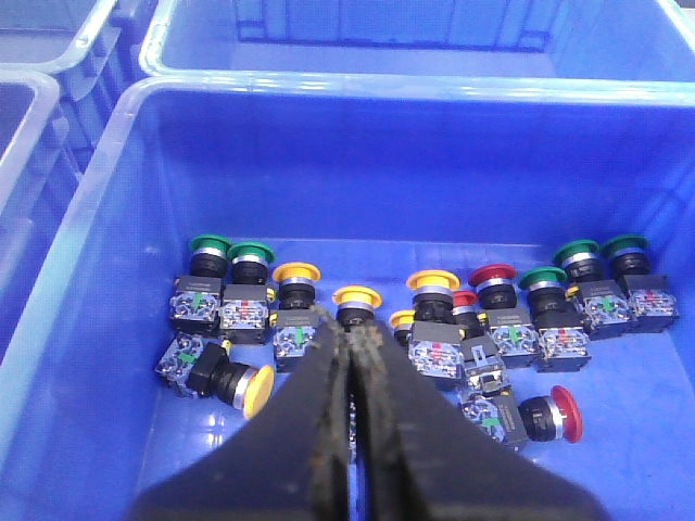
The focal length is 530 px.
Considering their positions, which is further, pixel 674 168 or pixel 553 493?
pixel 674 168

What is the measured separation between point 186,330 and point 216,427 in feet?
0.24

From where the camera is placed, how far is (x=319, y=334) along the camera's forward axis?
0.11 m

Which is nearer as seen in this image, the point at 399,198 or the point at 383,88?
the point at 383,88

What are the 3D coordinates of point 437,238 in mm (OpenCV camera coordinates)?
(79, 2, 472)

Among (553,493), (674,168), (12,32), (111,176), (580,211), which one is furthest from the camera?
(12,32)

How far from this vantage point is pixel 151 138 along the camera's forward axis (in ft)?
1.17

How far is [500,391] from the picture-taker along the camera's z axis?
370mm

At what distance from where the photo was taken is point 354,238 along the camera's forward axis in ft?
1.54

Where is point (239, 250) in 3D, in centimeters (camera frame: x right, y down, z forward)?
(-8.7, 1.1, 42.6)

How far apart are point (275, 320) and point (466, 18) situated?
0.46 meters

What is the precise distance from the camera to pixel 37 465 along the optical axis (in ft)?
0.75

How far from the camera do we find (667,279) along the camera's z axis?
0.43 meters

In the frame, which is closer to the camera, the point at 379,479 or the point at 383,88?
the point at 379,479

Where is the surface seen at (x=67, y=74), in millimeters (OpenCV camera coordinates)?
(-192, -111, 367)

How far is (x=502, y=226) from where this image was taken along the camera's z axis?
1.509 ft

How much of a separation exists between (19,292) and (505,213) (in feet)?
1.15

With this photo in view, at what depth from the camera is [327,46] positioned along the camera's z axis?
0.68 meters

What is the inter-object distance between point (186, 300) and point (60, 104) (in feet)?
0.52

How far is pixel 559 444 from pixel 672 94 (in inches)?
10.04

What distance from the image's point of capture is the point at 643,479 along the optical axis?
36.2 centimetres

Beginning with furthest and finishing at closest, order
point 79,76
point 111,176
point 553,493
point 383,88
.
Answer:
point 79,76, point 383,88, point 111,176, point 553,493
